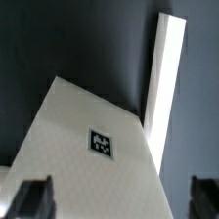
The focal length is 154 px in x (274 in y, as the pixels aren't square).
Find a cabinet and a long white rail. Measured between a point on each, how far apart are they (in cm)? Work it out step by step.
Cabinet: at (98, 147), depth ≈ 13.9 cm
Long white rail: at (166, 68), depth ≈ 18.5 cm
Gap across the image ≈ 9.0 cm
Depth gap = 18.5 − 13.9 = 4.6 cm
Total distance = √(gap across the image² + depth gap²) = √(9.0² + 4.6²) = 10.1 cm
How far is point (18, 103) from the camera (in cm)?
20.8
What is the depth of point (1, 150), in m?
0.220
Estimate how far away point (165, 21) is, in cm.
18.0
